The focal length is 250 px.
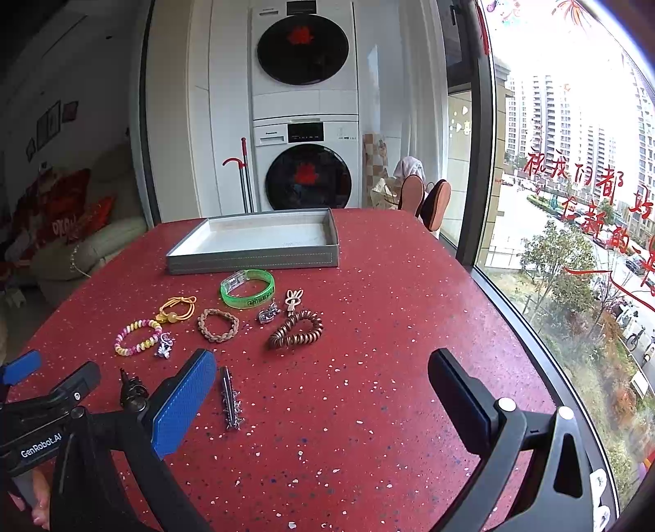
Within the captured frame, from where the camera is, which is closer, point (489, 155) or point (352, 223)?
point (352, 223)

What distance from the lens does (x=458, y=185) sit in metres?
1.29

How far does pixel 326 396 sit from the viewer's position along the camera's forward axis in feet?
0.64

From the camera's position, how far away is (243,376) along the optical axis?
213 mm

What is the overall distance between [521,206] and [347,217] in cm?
100.5

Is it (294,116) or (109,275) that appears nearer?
(109,275)

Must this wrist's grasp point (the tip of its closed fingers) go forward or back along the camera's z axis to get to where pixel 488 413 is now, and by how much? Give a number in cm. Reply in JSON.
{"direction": "back", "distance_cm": 7.1}

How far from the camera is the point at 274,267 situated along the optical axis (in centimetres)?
38.2

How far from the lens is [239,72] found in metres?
1.01

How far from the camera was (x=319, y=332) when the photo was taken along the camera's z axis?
0.25m

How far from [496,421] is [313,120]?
4.744 ft

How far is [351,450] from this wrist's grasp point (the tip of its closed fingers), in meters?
0.09

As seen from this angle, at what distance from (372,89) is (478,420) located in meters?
1.58

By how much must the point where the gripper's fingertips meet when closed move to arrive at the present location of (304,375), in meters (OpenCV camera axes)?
(-0.015, 0.050, 0.086)

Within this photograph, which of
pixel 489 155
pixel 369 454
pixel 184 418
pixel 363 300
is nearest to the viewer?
pixel 184 418

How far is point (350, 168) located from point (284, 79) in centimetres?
65.2

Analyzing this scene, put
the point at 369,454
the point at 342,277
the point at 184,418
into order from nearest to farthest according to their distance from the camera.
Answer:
1. the point at 184,418
2. the point at 369,454
3. the point at 342,277

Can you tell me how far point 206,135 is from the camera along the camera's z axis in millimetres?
1154

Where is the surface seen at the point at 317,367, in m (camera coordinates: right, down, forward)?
(-0.003, 0.081, 0.223)

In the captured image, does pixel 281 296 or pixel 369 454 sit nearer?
pixel 369 454

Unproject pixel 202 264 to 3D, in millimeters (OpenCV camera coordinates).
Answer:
(-190, -24, 373)

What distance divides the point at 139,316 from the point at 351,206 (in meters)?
1.33

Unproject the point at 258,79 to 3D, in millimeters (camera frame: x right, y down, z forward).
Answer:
(-346, -1109, 1036)

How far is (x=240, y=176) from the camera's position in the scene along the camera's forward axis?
115.2cm

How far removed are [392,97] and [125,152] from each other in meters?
1.82

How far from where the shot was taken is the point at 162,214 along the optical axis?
114.7cm

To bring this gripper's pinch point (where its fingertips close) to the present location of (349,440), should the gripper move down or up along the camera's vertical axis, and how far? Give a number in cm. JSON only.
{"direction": "down", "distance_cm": 8.3}
